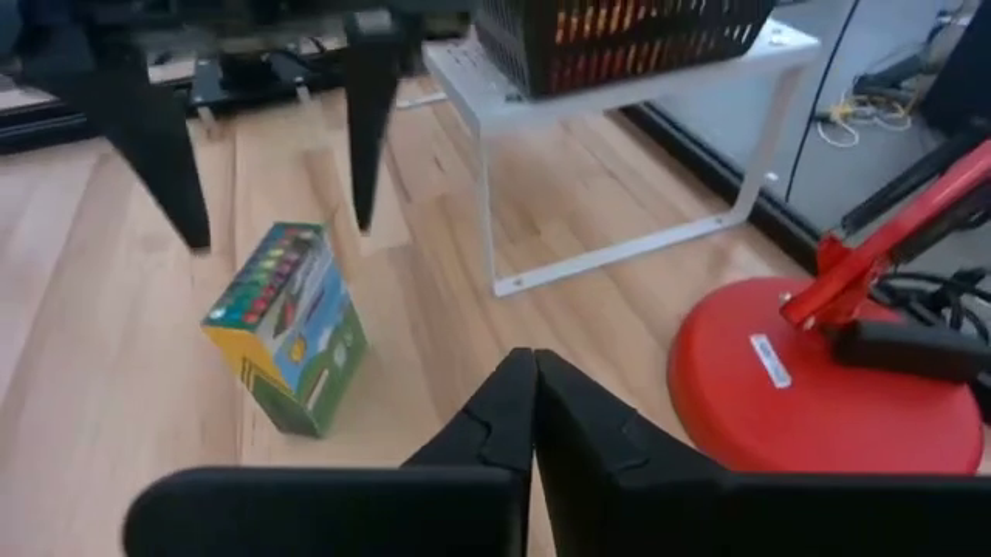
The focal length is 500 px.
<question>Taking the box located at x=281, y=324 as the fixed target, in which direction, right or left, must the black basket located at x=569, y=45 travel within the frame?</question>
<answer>Left.</answer>
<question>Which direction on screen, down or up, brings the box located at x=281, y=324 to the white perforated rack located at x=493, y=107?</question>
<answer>Up.</answer>
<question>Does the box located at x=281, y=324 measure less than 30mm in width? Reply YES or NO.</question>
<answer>NO.</answer>
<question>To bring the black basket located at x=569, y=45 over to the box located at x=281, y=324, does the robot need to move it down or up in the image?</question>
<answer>Down.</answer>
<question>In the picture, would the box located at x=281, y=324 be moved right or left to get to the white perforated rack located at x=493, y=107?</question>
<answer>Right.</answer>
